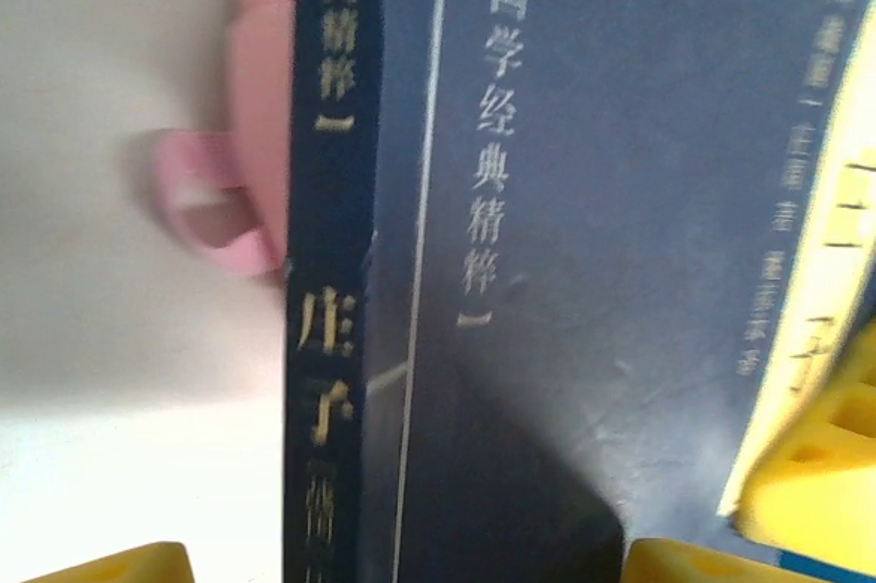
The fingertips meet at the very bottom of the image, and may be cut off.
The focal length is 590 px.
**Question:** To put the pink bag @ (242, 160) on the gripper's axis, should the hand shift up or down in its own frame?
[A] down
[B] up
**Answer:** [B] up

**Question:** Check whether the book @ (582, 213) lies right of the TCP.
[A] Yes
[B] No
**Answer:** [A] Yes

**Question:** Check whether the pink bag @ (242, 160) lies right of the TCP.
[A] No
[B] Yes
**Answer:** [A] No

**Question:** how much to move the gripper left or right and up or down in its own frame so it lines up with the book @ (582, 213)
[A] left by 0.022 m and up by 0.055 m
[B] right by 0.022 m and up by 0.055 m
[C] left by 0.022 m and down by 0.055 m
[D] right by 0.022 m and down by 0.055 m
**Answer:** [B] right by 0.022 m and up by 0.055 m

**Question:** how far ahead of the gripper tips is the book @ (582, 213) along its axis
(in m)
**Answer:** 0.008 m

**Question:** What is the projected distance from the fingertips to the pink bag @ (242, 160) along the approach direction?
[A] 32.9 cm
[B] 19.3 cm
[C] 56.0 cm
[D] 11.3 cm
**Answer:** [B] 19.3 cm

